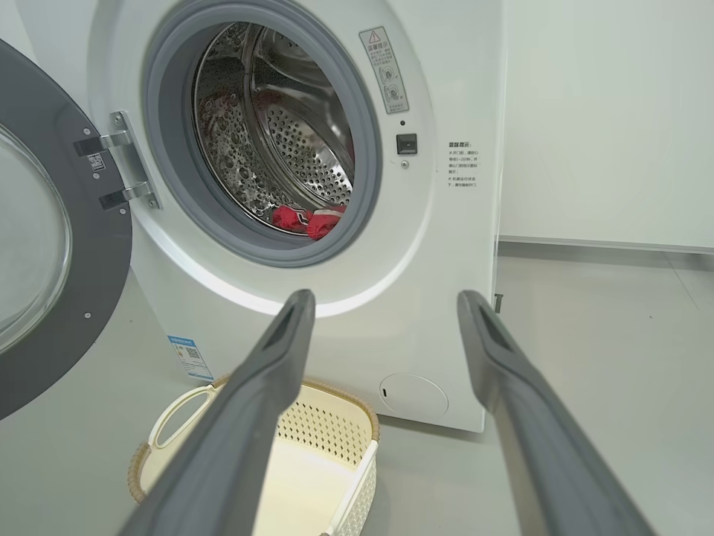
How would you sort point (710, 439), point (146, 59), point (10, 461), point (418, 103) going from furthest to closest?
point (10, 461) > point (710, 439) > point (146, 59) > point (418, 103)

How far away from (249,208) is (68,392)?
1.954 feet

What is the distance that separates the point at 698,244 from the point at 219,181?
107.4 centimetres

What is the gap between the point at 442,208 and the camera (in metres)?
0.390

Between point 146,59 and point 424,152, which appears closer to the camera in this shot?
point 424,152

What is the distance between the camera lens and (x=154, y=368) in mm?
816

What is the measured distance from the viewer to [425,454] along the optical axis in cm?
55.4

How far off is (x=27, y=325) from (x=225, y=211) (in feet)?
0.913

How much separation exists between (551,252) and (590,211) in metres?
0.191

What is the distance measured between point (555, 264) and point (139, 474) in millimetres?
1023

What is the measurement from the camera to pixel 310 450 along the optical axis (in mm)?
573

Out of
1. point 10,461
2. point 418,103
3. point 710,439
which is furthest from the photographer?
point 10,461

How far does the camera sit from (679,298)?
2.659 feet

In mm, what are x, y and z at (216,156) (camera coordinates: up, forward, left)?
(178, 610, 226)

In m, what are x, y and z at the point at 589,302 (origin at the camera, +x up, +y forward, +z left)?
(-0.080, 0.840, -0.549)

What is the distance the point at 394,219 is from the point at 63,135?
397mm

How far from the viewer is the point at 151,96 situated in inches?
18.38

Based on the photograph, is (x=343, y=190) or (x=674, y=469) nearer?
(x=674, y=469)

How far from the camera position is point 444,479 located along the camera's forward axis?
0.514 metres

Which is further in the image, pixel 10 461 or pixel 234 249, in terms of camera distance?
pixel 10 461

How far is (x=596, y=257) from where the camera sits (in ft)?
3.286

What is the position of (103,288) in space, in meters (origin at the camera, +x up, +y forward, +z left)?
(-0.027, 0.488, 0.332)

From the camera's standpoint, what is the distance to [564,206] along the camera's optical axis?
0.910m
